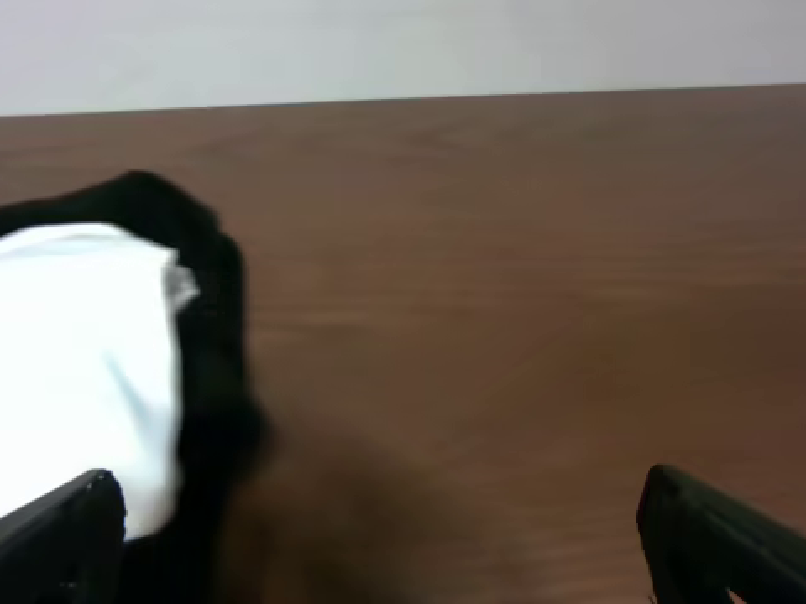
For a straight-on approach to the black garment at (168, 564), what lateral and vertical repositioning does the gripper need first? left: 7.4 centimeters, then down: 10.3 centimeters
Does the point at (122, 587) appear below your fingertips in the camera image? yes
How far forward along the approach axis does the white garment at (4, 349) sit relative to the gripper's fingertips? 7.9 centimeters
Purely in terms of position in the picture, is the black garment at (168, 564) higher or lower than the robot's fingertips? lower
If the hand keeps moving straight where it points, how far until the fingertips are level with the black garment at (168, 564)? 6.6 centimeters
